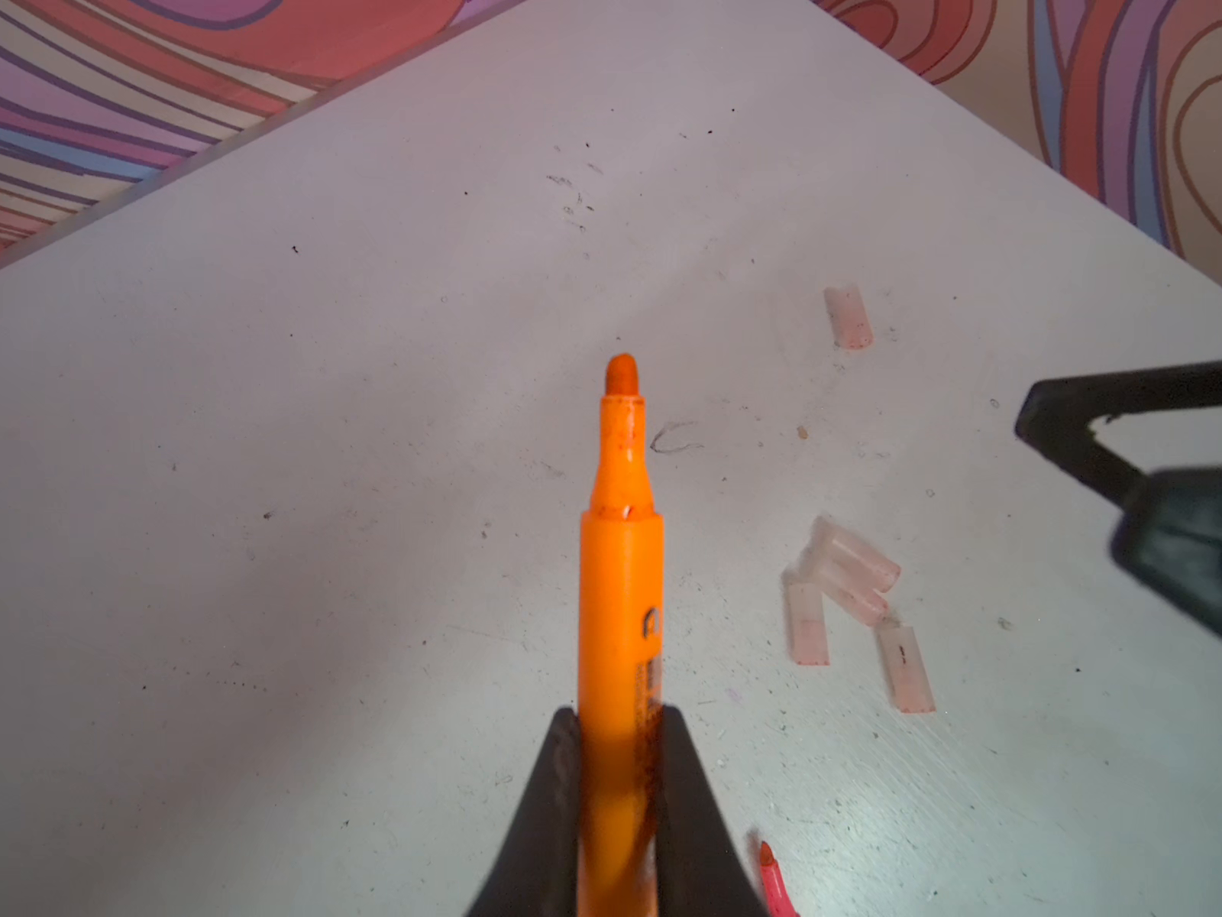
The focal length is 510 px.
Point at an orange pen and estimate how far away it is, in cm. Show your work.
Pixel: (619, 628)
Edge pixels: (578, 635), (661, 636)
Apparent size = √((661 − 578)² + (636 − 635)²) = 83 px
Physical size ≈ 1.4 cm
Distance from the camera = focal length × physical size ÷ apparent size = 510 × 1.4 ÷ 83 = 8.6 cm
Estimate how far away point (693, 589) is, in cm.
26.1
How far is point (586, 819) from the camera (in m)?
0.082
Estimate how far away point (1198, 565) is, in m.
0.078
